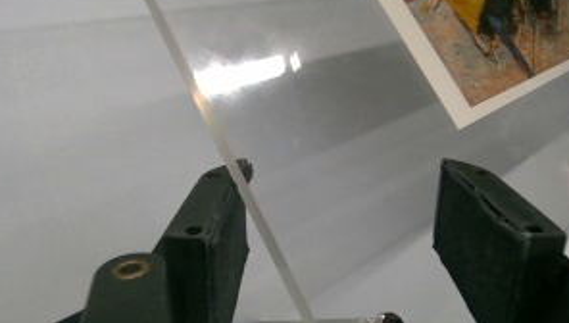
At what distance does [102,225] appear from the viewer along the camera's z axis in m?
0.152

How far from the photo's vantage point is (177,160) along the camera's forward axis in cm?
18.1

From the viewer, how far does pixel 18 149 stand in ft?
0.536

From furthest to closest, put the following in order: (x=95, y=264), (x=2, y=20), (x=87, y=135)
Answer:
(x=2, y=20), (x=87, y=135), (x=95, y=264)

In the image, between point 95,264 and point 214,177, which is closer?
point 214,177

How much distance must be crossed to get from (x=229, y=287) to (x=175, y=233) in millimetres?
20

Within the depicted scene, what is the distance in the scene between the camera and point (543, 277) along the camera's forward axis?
69 mm

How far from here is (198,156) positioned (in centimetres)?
18.6

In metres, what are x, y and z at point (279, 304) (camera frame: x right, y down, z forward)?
(-0.002, 0.052, 0.151)

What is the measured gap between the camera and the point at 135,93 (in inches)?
7.88

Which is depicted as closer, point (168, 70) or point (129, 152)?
point (129, 152)

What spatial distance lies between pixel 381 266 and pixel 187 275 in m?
0.115

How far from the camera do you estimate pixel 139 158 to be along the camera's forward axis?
0.579 feet

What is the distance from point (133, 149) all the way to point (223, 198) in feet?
0.355

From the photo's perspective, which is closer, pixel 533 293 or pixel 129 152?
pixel 533 293

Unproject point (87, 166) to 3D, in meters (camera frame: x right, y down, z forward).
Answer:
(-0.078, 0.002, 0.167)

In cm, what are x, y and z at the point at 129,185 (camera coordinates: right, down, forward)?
(-6.1, 1.0, 16.7)

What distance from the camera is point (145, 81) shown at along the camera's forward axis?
0.207m

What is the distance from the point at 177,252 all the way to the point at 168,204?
0.324ft

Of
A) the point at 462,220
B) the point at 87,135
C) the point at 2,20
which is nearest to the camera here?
the point at 462,220

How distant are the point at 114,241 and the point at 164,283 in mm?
96

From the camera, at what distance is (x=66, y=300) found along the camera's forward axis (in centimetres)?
13.3
